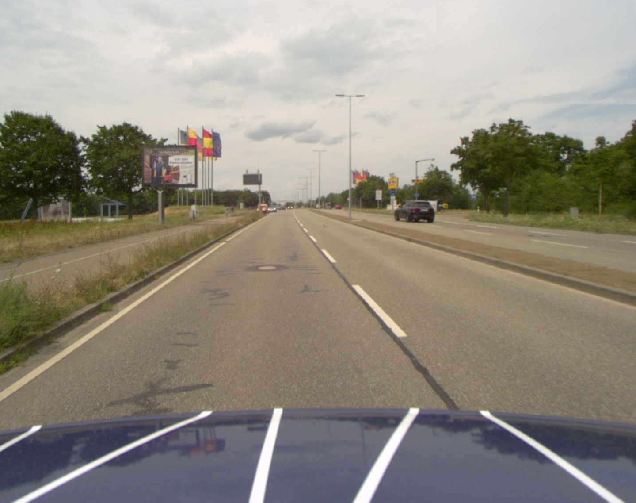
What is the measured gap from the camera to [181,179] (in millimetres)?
25944

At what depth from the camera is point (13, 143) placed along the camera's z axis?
42.2 m

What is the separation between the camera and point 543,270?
895 cm

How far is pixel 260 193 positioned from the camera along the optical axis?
5449 centimetres

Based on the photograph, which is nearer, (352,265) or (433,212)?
(352,265)

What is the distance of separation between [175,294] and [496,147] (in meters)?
34.8

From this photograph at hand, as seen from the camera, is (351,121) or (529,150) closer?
(351,121)

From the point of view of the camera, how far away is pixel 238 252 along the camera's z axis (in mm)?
13990

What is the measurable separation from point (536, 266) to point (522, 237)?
11.5m

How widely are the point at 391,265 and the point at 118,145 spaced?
46.5 m

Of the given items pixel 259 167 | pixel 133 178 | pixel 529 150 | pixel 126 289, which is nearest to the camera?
pixel 126 289

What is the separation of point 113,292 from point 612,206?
127 ft

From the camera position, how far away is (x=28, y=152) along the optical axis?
41870mm

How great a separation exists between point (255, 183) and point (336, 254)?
43.2 m

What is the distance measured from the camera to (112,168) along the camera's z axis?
4451 centimetres

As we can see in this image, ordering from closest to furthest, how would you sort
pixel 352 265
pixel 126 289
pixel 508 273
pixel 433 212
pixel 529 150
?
pixel 126 289 < pixel 508 273 < pixel 352 265 < pixel 433 212 < pixel 529 150

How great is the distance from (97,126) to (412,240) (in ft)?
150

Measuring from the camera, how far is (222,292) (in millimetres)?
7834

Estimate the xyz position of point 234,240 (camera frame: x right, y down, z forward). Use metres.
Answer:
(-4.02, -0.51, 18.45)

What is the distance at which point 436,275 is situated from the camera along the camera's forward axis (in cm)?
945

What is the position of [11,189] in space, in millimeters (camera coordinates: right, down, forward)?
(-35850, -7094, 42957)

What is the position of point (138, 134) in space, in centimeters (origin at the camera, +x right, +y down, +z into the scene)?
(-2360, -1506, 4881)
